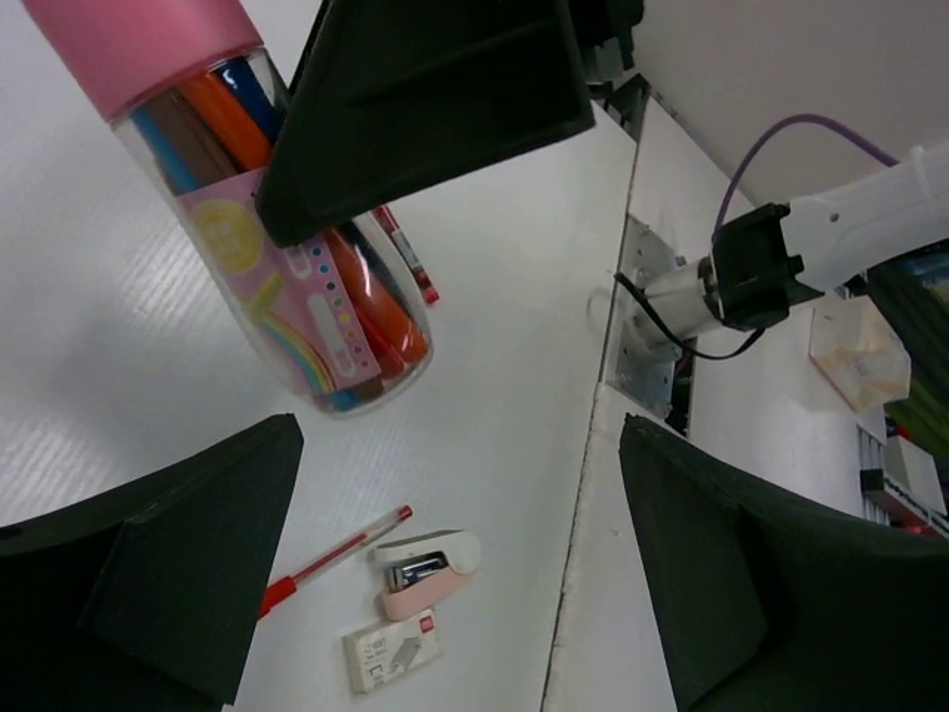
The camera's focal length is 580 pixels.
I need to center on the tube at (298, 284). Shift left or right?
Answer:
Left, as far as I can tell.
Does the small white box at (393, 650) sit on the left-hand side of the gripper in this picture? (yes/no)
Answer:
yes
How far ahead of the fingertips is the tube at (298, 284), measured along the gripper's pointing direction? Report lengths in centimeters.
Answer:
I'd say 2.8 cm.
